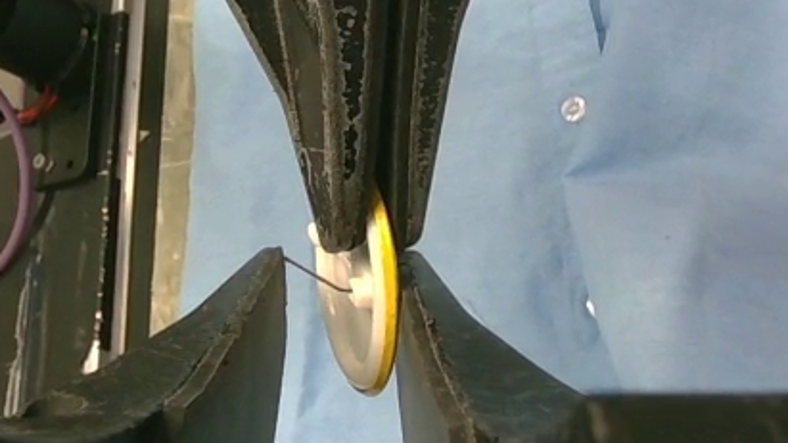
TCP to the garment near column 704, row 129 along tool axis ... 116 mm.
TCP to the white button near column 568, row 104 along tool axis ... 154 mm.
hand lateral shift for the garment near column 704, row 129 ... Right by 135 mm.
